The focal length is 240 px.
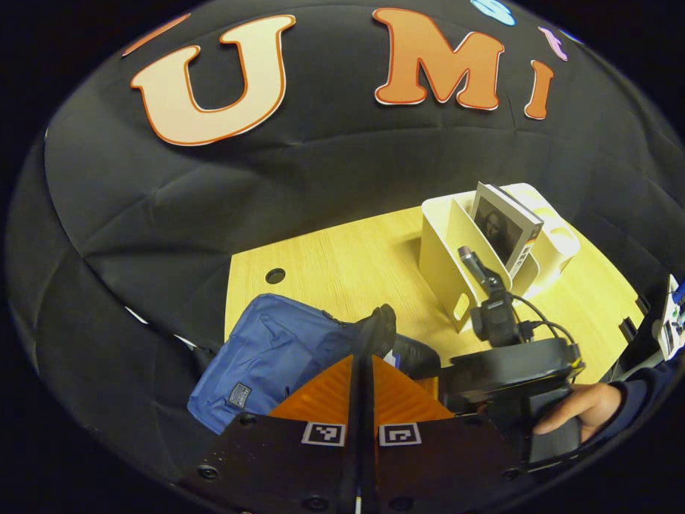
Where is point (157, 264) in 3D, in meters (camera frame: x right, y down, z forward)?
(-0.479, 0.020, 0.468)

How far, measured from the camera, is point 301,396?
8.9 centimetres

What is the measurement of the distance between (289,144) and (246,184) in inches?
5.23

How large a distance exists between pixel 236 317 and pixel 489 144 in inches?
33.04

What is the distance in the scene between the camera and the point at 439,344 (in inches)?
15.43

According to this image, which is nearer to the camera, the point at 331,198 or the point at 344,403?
the point at 344,403

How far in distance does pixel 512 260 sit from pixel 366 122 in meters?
0.410

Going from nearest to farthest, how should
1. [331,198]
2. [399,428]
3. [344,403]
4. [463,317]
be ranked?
[399,428], [344,403], [463,317], [331,198]

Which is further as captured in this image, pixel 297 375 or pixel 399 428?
pixel 297 375

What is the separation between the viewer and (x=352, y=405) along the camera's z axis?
0.272 ft

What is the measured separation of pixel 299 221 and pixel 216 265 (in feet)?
0.932

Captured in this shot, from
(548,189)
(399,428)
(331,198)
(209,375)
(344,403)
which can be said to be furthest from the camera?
(548,189)

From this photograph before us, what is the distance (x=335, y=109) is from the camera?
36.0cm

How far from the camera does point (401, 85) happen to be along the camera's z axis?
331 millimetres

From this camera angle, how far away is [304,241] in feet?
2.129

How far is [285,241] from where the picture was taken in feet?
2.161

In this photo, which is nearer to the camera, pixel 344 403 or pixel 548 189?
pixel 344 403

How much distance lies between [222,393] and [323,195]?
50.5 cm

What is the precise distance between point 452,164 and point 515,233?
0.321m

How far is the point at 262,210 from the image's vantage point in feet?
1.741

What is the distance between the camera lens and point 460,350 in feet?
1.218

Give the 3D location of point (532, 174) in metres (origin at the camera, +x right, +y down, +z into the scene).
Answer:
(0.706, -0.361, 0.619)

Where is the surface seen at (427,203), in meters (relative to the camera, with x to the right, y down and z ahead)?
(0.161, -0.117, 0.416)
